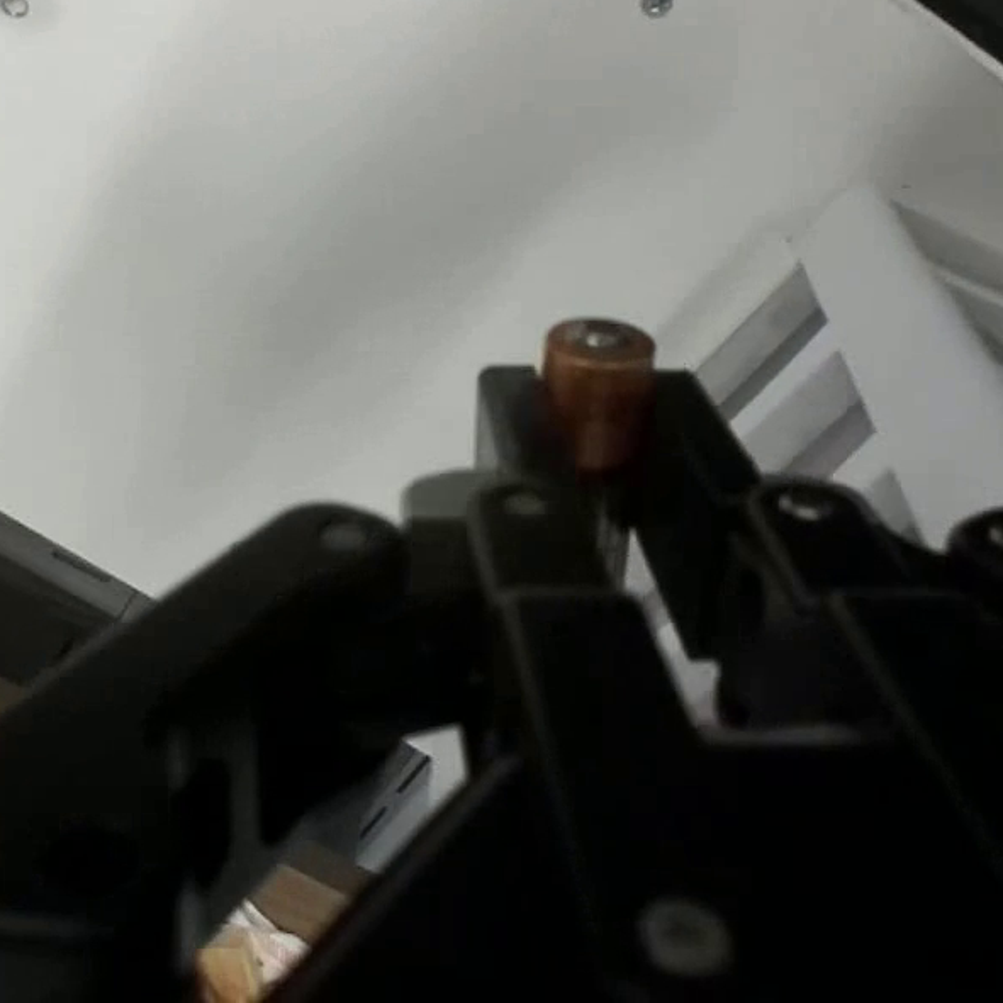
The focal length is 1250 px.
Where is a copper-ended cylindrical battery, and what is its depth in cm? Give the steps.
Position in the image: (596, 369)
Edges: (590, 473), (601, 319)
Span in pixels = √((601 - 590)² + (473 - 319)²) = 154 px
Physical span ≈ 2.0 cm
Distance from the camera = focal length · physical span / span in pixels = 1250 · 2.0 / 154 = 16.2 cm
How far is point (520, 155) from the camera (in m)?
0.348
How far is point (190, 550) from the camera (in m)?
0.432
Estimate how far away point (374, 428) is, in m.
0.398
